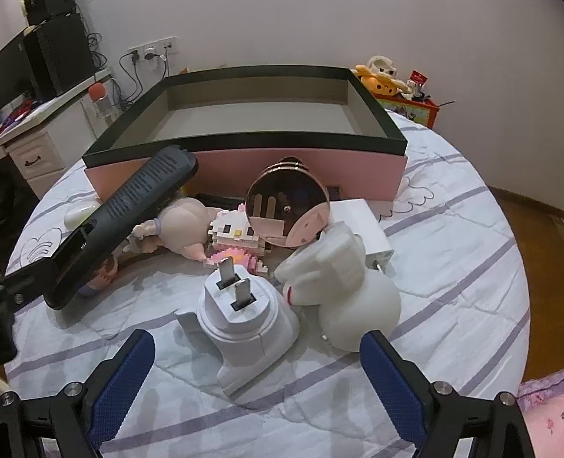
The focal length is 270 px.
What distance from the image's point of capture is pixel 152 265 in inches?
6.98

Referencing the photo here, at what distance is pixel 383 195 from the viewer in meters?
0.221

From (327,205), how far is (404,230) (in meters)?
0.096

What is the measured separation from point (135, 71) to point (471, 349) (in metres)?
1.450

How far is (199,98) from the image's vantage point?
0.373 meters

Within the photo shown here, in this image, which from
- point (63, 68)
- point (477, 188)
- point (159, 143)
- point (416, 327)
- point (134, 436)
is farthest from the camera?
point (63, 68)

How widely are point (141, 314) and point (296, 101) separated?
0.350m

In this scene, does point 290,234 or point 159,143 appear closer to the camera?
point 290,234

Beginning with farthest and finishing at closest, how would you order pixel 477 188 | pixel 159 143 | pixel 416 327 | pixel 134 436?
pixel 477 188
pixel 159 143
pixel 416 327
pixel 134 436

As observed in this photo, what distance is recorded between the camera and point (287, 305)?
13.2 centimetres

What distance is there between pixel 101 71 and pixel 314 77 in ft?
3.886

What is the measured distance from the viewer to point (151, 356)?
0.097 meters

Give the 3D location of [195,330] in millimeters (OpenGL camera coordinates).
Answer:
(-50, -58, -142)

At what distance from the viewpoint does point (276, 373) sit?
0.128 m

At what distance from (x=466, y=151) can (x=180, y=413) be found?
5.553 feet

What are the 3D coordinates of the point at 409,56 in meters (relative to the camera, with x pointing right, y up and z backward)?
(0.592, 0.794, -0.930)

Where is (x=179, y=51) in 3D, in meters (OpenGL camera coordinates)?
(-0.430, 0.822, -0.957)

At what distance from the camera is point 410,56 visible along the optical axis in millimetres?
929

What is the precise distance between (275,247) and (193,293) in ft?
0.210

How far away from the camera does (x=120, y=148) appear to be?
0.624ft

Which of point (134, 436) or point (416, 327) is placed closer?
point (134, 436)

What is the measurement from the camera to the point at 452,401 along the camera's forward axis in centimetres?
5.6

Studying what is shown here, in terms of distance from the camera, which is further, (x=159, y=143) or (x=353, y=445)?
(x=159, y=143)
